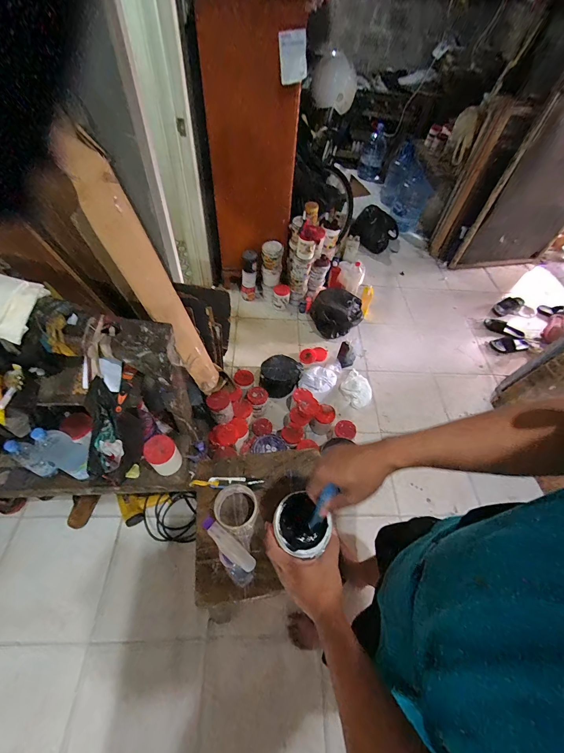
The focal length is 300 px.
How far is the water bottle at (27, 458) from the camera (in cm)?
102.2
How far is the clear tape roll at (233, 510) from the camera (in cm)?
64.2
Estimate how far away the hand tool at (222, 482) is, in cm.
68.0
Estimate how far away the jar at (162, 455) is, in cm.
112.8
